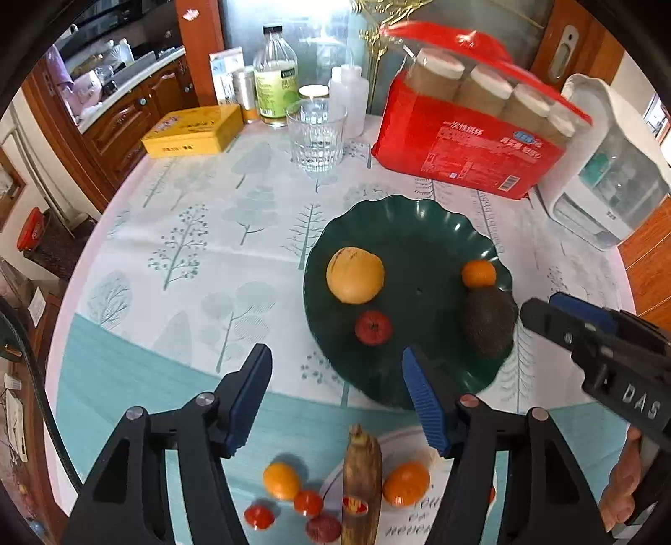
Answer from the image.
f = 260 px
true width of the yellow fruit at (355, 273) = 5 cm
